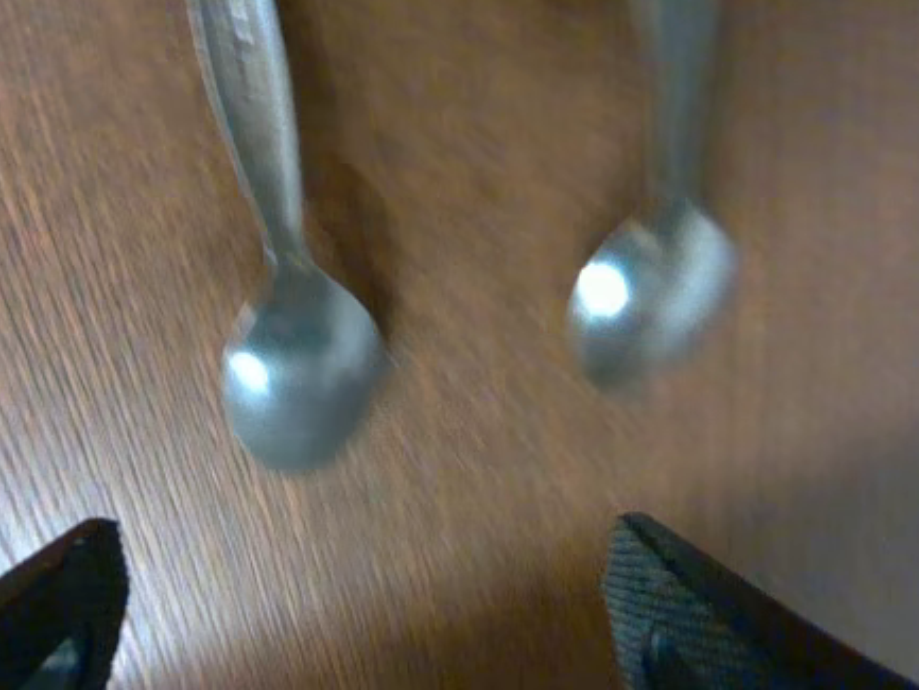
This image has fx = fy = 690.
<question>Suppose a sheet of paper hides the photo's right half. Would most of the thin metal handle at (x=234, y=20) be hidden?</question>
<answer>no</answer>
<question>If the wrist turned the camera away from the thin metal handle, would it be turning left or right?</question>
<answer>right</answer>
